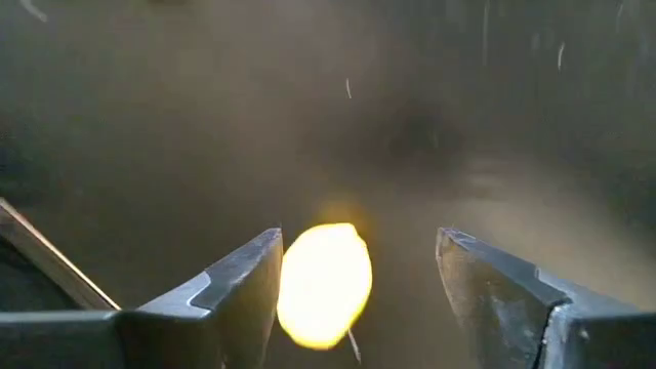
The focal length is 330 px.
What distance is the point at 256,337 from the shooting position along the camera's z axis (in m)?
0.081

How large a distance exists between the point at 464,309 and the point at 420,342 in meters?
0.142

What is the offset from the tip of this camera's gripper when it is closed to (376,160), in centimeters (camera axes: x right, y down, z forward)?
(1.4, -3.3, 8.1)

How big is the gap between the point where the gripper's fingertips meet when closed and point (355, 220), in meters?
0.092

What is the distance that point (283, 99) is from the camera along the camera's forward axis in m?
0.193

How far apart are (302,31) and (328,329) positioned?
0.160 metres

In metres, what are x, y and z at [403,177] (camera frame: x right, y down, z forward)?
(0.039, -0.004, 0.190)

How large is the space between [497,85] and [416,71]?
0.041m

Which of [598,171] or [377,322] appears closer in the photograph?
[598,171]

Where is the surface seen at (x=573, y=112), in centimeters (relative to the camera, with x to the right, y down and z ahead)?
(12.0, -3.7, 16.5)

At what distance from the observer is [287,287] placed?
178mm

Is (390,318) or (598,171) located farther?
(390,318)

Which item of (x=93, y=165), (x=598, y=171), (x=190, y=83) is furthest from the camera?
(x=93, y=165)

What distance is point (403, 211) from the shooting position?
0.638 feet

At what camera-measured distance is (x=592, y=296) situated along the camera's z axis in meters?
0.063

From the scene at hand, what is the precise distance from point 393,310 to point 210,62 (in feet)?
0.618

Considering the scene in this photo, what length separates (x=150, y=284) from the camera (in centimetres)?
24.6

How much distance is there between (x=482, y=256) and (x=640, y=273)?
0.528ft

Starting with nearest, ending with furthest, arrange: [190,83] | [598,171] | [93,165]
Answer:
1. [598,171]
2. [190,83]
3. [93,165]

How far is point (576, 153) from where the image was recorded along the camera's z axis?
0.169 metres

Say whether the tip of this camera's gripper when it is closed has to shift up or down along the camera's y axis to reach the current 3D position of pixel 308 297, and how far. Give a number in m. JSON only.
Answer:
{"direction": "down", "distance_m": 0.039}

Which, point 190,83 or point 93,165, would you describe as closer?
point 190,83

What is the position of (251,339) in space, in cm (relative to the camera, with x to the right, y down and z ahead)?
(-1.9, 3.5, 7.6)

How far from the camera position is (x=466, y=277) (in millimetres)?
86

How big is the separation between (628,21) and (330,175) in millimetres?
161

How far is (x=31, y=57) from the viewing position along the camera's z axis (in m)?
0.220

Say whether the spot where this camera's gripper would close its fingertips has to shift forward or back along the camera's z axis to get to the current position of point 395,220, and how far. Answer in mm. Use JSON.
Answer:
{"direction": "forward", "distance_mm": 87}
